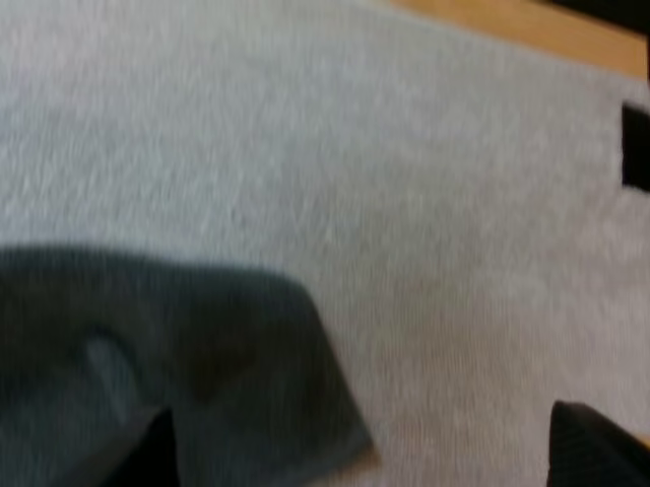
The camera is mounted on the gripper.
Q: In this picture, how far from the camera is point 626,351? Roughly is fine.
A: about 40 cm
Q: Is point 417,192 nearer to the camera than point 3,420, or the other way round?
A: point 3,420
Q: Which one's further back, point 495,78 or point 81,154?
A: point 495,78
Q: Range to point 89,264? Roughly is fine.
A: about 33 cm
